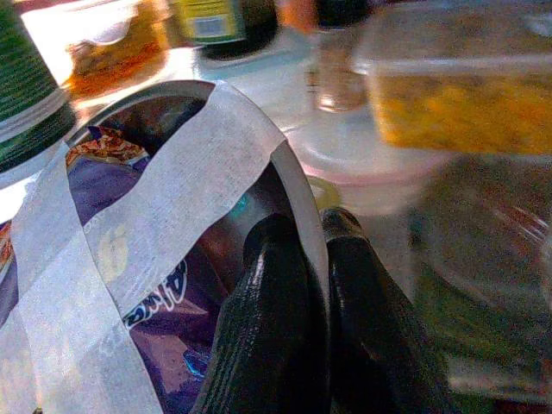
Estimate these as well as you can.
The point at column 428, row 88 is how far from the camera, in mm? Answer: Looks like 169 millimeters.
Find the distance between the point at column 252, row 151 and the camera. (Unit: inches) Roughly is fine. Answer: Somewhere near 3 inches.
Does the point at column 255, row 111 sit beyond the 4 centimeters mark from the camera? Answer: Yep.
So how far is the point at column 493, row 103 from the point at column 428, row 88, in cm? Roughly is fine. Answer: Around 3 centimeters, point to point.
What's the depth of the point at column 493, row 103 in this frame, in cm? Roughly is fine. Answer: The camera is 16 centimeters from the point at column 493, row 103.
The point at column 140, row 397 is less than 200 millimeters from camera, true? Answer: Yep.
